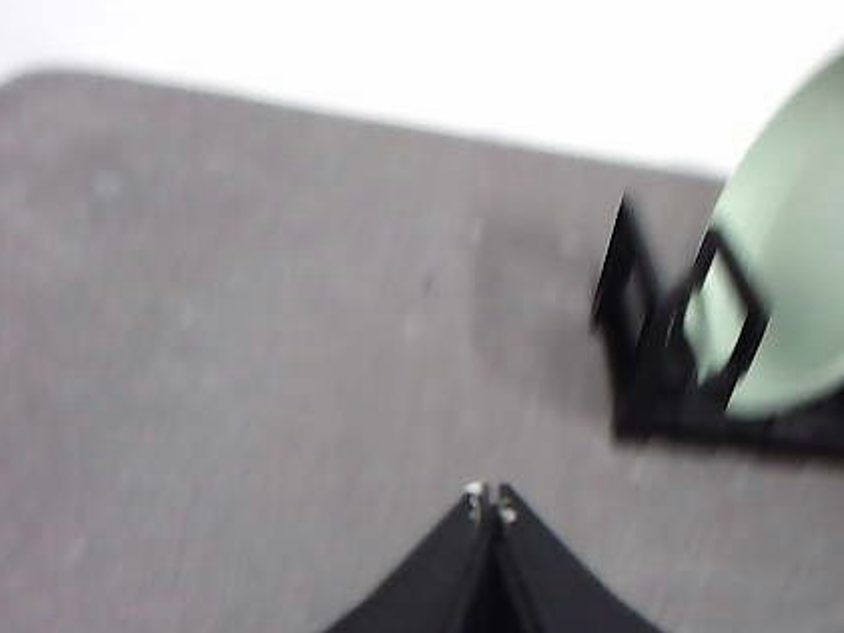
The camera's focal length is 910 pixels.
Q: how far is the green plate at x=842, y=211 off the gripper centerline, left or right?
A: Just about 183 millimetres to the right.
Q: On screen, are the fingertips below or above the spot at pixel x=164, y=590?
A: In the shot, the fingertips are above the spot at pixel x=164, y=590.
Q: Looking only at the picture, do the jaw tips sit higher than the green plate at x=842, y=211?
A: No.
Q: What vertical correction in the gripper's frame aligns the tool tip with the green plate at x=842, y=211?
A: Move the gripper 36 millimetres down.
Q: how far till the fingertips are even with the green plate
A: Looks like 352 millimetres.
